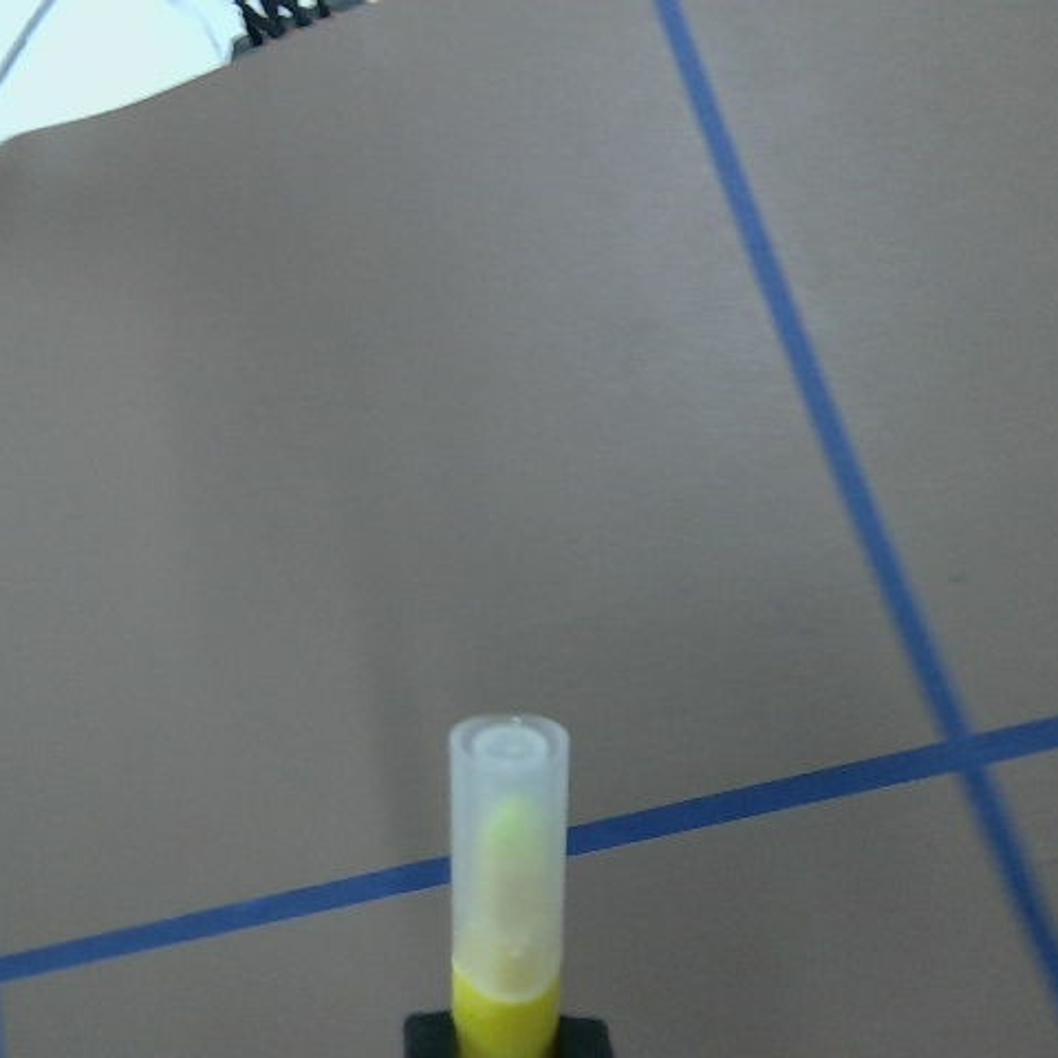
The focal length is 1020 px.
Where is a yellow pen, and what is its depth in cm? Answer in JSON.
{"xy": [510, 761], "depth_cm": 14.1}
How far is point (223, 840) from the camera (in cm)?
40.6
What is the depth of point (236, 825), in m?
0.407
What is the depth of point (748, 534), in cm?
38.0
